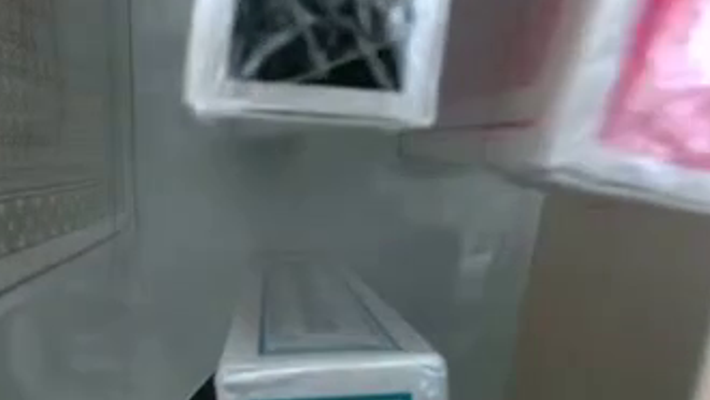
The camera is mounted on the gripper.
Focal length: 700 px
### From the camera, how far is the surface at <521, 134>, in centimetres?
5.9 centimetres

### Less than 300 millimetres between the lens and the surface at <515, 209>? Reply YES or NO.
YES

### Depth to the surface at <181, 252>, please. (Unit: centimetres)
13.9 centimetres

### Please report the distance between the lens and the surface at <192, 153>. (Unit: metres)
0.138 metres

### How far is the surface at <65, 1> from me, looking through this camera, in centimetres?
9.4 centimetres

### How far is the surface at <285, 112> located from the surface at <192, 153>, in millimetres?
93 millimetres

